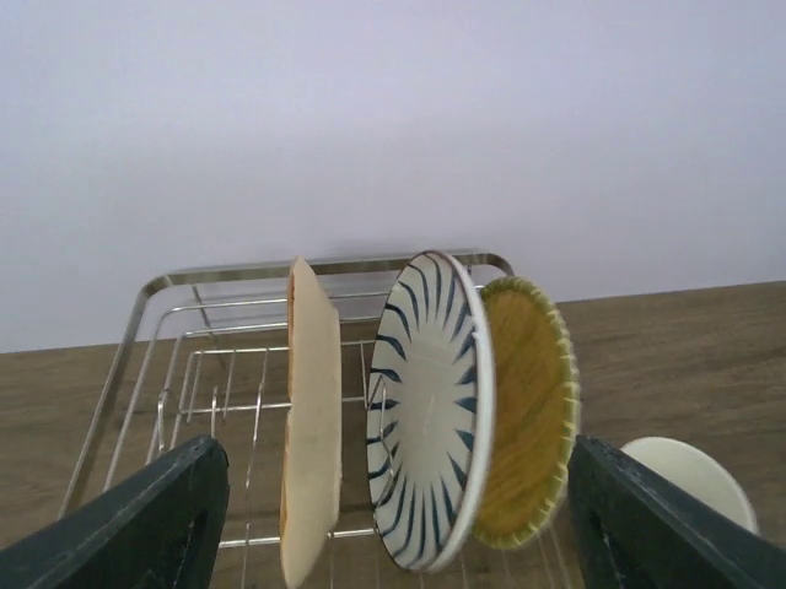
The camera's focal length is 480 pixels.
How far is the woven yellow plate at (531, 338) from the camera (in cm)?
27.6
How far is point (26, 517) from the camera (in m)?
0.373
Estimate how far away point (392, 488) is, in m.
0.342
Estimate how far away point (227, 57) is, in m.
0.289
